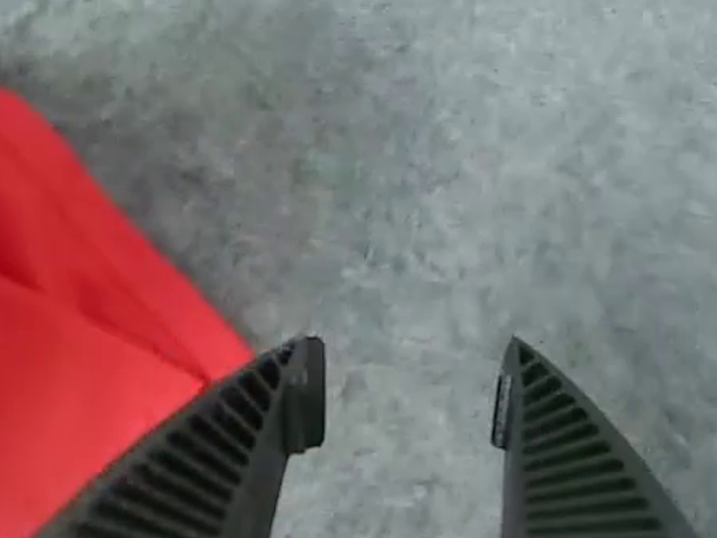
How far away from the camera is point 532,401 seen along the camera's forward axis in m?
0.12

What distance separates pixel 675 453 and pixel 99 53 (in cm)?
28.7

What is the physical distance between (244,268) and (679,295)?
7.36 inches

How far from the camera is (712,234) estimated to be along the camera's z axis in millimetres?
319

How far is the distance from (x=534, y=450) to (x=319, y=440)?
1.67 inches

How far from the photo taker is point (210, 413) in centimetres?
11.3

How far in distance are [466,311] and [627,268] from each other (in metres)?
0.07

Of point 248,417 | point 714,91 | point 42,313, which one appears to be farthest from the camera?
point 714,91

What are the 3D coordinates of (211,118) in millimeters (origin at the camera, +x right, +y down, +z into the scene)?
(-59, -60, 290)

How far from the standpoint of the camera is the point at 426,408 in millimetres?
294

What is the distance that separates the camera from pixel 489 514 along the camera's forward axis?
0.29m

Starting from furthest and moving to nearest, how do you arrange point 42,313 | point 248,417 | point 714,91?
point 714,91 → point 42,313 → point 248,417

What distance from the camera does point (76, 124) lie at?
282 millimetres

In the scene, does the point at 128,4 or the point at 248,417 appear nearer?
the point at 248,417

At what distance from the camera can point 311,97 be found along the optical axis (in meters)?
0.30

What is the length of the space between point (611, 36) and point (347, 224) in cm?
14.8

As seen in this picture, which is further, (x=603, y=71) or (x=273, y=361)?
(x=603, y=71)

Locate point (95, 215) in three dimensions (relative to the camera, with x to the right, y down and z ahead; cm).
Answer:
(-10.0, -2.1, 28.0)

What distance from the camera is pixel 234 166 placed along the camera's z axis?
290 millimetres

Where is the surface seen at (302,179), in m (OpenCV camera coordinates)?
(-0.023, -0.036, 0.293)

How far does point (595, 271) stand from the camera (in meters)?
0.31

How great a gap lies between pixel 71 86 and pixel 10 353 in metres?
0.10
